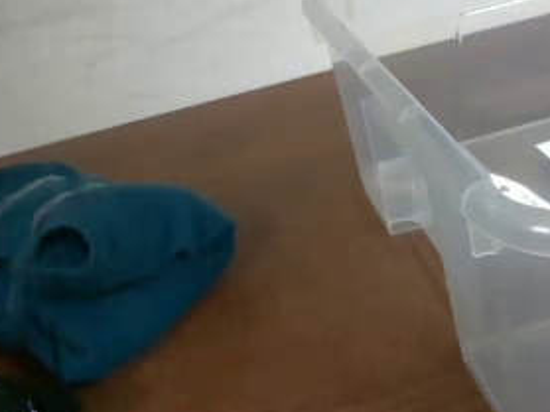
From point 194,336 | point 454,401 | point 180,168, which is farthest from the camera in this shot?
point 180,168

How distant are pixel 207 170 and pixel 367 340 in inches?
9.00

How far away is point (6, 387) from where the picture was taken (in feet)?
0.915

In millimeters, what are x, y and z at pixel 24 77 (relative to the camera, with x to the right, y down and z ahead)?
(-235, -120, 588)

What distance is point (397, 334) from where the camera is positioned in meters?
0.330

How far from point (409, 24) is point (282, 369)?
223mm

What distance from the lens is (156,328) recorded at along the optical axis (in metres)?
0.349

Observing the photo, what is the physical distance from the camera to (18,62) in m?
0.580

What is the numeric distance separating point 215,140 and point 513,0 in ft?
0.859

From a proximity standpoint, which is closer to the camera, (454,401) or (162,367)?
(454,401)

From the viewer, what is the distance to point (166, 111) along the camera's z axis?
628mm

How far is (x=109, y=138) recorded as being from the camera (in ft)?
1.976

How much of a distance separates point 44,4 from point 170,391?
0.388 meters

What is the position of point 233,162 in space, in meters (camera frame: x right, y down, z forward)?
(-0.034, -0.035, 0.513)

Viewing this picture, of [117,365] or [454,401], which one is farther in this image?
[117,365]

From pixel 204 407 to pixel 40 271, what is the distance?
0.354 feet

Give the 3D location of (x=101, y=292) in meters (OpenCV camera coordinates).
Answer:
(-0.090, 0.045, 0.331)

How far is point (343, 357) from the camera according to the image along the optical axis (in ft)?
1.063

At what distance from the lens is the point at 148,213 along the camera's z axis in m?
0.350

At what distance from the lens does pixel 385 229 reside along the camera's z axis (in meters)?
0.402

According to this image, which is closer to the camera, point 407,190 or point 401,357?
point 401,357

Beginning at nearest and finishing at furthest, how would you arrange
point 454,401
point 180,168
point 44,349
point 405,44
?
point 454,401
point 44,349
point 405,44
point 180,168

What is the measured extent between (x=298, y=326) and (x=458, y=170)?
17.3 cm
